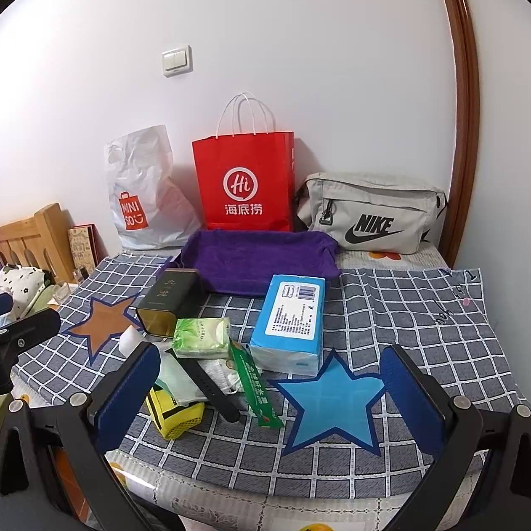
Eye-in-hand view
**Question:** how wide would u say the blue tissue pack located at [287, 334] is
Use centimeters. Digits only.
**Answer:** 9.1

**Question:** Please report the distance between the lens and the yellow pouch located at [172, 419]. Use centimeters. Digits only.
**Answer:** 25.8

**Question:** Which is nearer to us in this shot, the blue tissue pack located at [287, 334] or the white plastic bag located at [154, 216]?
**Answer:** blue tissue pack

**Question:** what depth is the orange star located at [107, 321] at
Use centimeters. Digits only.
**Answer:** 43.3

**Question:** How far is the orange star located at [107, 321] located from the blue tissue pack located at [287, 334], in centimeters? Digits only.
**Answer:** 35.9

